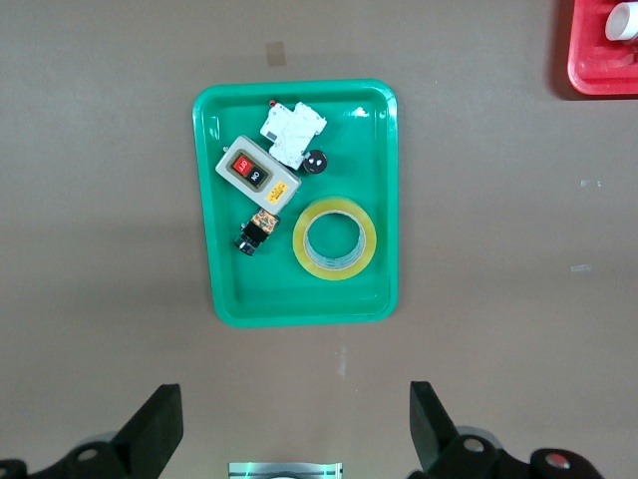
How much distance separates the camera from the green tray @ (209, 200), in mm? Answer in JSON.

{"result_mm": 517}

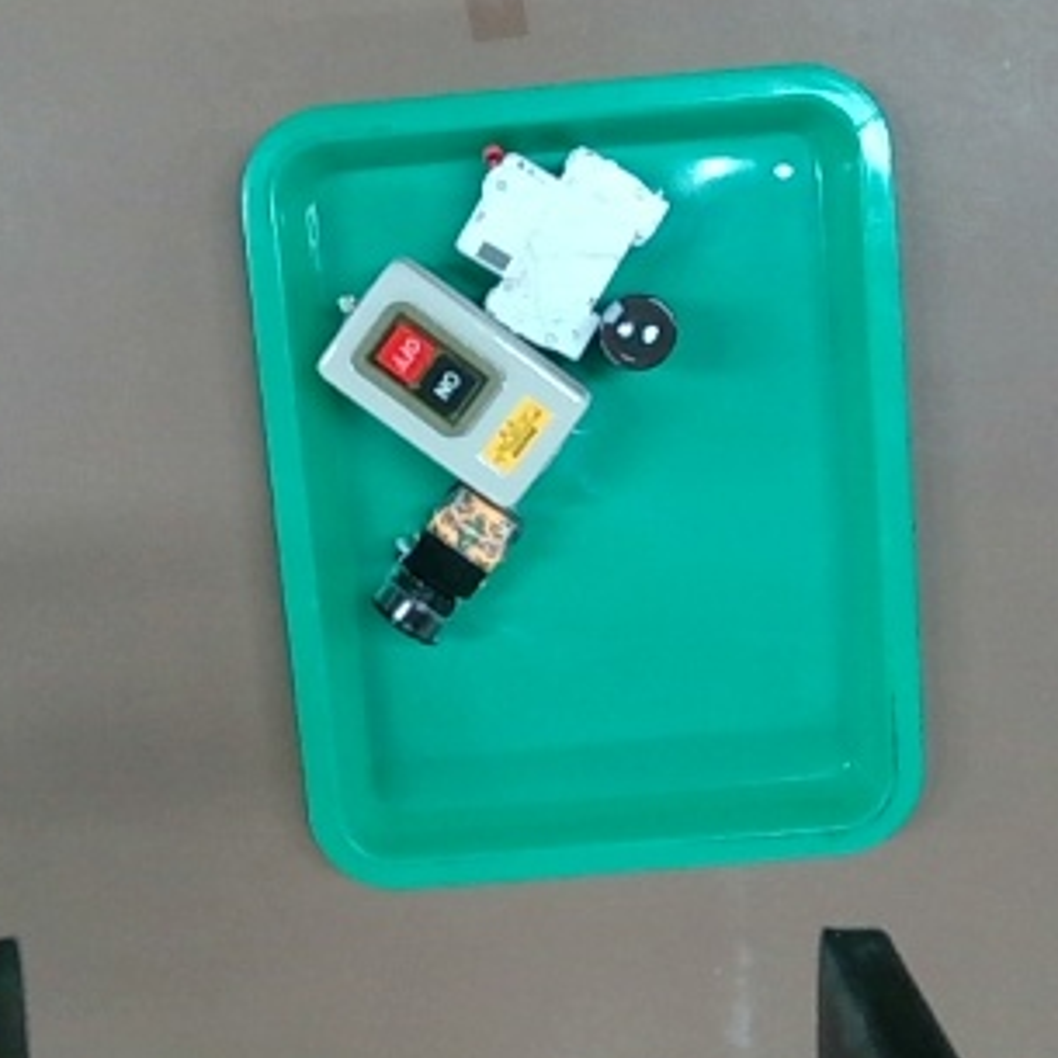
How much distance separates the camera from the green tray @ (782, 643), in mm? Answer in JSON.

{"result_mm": 593}

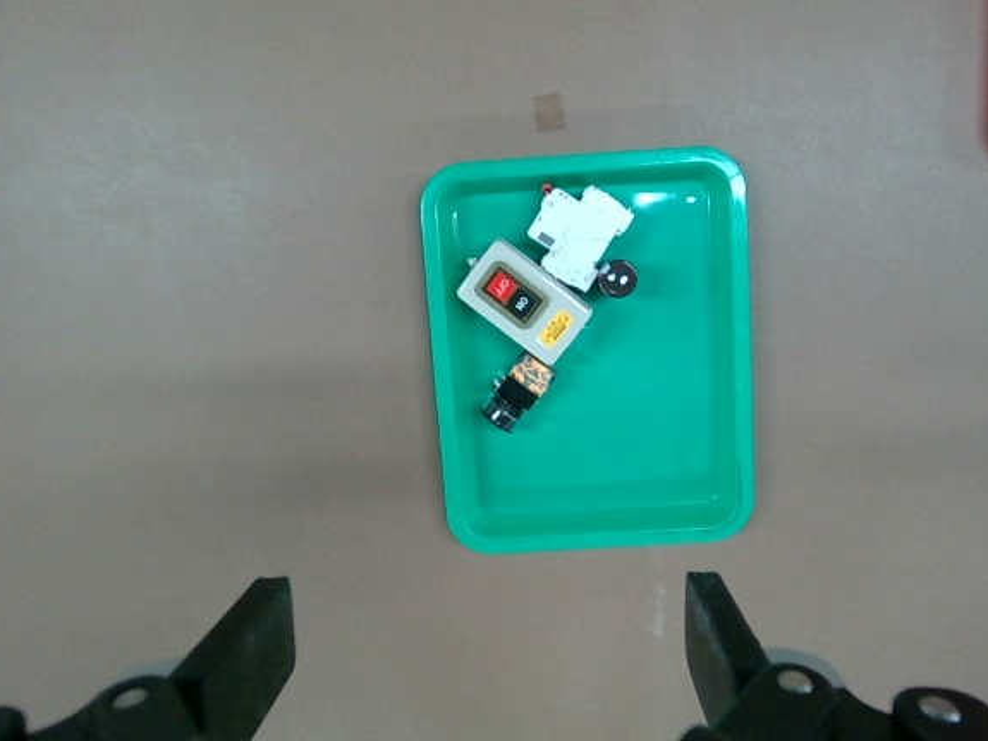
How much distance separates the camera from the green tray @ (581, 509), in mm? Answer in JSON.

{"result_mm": 597}

